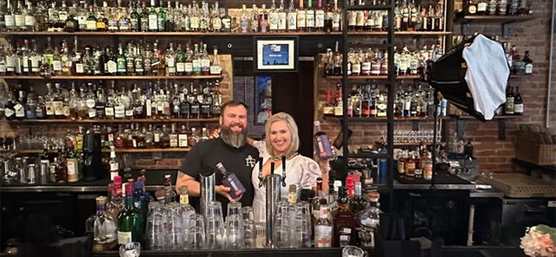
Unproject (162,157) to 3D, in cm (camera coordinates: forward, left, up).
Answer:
(449, 117, -29)

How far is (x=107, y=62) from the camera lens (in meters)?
4.07

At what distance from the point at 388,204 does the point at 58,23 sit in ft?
11.1

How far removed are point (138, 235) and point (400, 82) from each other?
130 inches

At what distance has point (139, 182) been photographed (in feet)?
6.40

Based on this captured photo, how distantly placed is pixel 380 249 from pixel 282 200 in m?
0.47

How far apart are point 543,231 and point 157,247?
140cm

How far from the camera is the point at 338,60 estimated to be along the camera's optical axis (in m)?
4.20

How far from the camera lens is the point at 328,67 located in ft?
13.9

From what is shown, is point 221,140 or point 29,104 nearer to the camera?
point 221,140

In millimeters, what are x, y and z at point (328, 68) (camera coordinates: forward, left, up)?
(4250, -485, 577)

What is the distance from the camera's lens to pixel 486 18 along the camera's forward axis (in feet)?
13.7

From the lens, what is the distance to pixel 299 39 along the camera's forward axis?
424 cm

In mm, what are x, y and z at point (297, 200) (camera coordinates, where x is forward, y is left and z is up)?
(1967, -86, -317)

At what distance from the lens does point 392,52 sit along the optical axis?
11.9 ft

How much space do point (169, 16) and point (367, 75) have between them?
1918 mm

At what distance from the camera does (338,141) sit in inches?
166

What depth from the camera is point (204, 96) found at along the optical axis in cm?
426

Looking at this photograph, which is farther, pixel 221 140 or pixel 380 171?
pixel 380 171

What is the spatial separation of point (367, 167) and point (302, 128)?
0.87 metres
